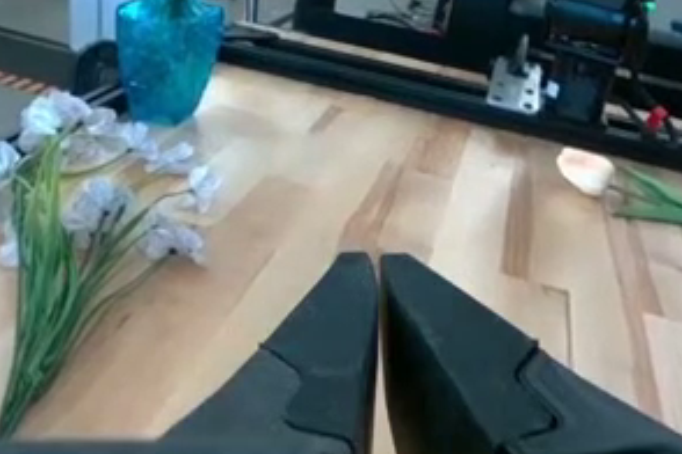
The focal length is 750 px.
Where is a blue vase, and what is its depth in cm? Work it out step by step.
Pixel: (172, 22)
Edge pixels: (117, 42), (219, 42)
Apparent size = 219 - 117 = 102 px
Real size ≈ 8.0 cm
Distance = focal length · real size / apparent size = 750 · 8.0 / 102 = 58.8 cm
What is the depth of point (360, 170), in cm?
59.2
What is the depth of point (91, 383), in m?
0.330
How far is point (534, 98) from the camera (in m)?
0.765
